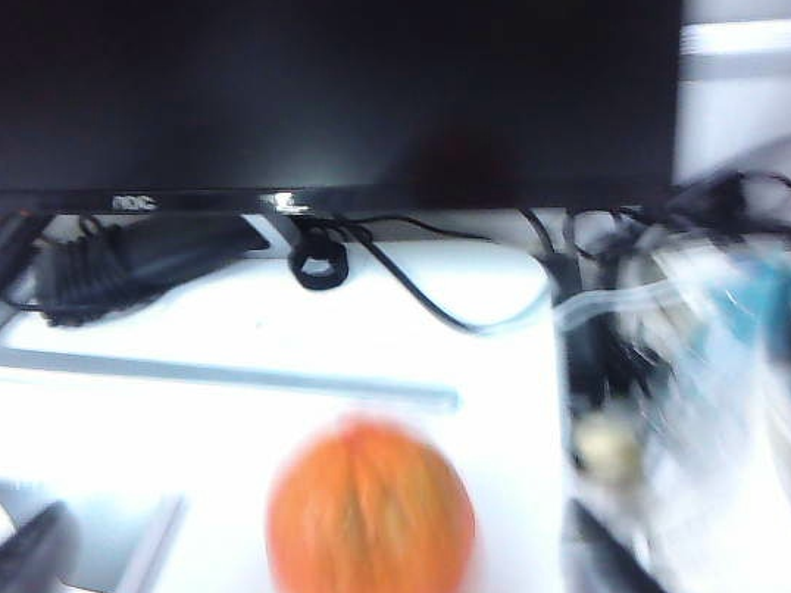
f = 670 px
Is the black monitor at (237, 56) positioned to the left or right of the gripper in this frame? Left.
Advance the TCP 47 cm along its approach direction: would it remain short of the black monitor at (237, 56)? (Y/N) N.
